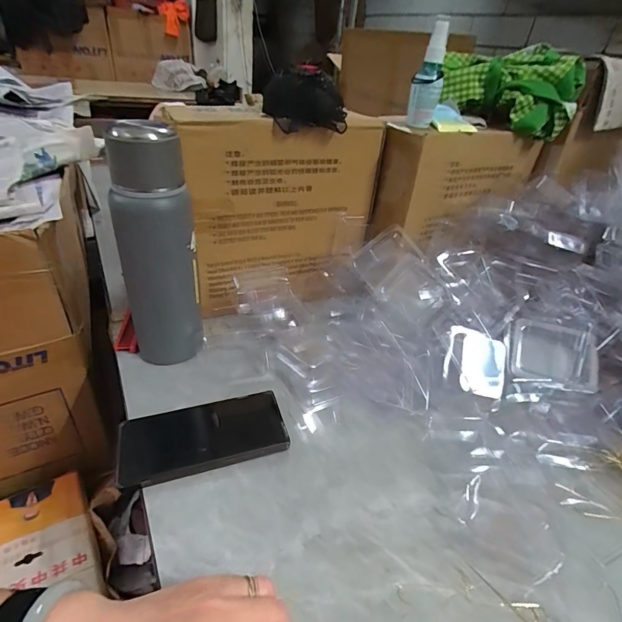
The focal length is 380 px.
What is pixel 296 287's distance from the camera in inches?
23.79

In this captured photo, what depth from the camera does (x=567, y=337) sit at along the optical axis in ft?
1.567

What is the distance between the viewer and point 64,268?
493mm

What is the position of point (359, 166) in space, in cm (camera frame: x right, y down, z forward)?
(6.9, -20.4, 53.6)

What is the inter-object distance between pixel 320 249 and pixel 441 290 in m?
0.191

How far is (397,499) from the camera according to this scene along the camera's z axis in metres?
0.369

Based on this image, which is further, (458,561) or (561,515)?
(561,515)

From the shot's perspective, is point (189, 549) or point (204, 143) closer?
point (189, 549)

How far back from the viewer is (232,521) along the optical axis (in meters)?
0.337

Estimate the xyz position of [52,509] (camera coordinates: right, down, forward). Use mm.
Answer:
(-401, 308, 591)

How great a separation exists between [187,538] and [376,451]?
0.657ft

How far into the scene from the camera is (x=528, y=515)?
0.369 m

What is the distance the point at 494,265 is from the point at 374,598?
0.444m

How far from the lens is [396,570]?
31.7 centimetres

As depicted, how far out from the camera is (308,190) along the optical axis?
527 mm

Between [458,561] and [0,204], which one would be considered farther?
[0,204]

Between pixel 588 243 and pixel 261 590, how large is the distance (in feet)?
2.035

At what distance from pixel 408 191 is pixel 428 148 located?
5.8 cm

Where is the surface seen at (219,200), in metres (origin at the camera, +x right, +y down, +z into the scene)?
(-0.115, -0.140, 0.482)

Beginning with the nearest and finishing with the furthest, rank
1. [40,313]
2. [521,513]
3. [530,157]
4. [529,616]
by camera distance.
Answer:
[529,616]
[521,513]
[40,313]
[530,157]

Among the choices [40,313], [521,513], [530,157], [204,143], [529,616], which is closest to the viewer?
[529,616]

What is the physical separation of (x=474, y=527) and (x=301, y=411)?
0.205 m

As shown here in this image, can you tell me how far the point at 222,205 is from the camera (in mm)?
488
